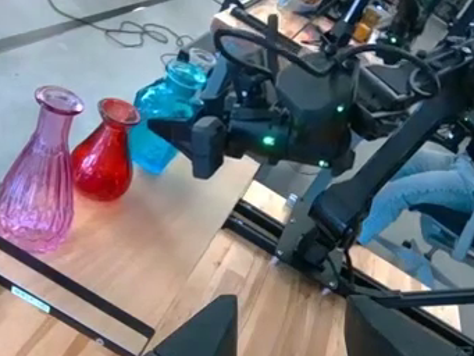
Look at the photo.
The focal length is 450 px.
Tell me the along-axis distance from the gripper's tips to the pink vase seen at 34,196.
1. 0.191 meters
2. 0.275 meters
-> 2
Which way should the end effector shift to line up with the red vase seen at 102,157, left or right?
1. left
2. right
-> 1
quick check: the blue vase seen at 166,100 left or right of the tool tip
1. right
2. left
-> 2
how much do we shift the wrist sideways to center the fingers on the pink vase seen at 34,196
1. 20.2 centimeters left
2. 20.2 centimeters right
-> 1
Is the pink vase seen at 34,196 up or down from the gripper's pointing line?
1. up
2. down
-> 2
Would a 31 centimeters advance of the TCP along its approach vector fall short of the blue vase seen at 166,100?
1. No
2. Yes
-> 2
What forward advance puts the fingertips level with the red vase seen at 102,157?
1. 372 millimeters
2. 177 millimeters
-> 1
